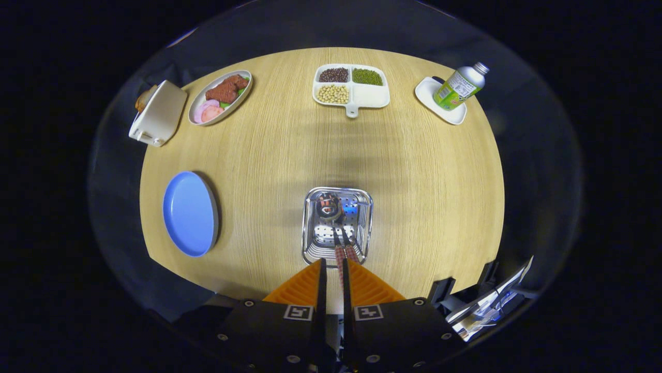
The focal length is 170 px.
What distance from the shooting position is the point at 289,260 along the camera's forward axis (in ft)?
0.904

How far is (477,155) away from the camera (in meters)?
0.269

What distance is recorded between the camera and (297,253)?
0.905 feet

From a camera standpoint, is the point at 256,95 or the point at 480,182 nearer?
the point at 480,182

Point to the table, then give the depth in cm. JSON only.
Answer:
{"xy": [414, 171], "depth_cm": 27.4}

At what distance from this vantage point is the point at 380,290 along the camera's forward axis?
0.288ft

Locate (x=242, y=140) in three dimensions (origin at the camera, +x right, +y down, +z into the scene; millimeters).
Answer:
(-185, -120, 287)

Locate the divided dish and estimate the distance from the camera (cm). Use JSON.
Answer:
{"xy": [368, 96], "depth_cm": 27.0}

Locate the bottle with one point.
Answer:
[459, 86]

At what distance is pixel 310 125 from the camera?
0.926ft

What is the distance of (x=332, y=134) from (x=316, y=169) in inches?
2.97

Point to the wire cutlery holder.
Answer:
(337, 226)

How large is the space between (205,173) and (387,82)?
44.7 cm

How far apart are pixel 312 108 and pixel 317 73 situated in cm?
11.0

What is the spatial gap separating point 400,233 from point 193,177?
1.420 ft

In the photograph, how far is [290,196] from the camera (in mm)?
280

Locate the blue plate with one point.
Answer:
(189, 213)

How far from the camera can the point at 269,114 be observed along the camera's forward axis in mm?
287

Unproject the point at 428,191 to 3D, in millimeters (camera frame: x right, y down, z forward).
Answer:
(167, -4, 273)

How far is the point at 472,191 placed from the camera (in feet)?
0.878

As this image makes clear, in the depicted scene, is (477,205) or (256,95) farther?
(256,95)
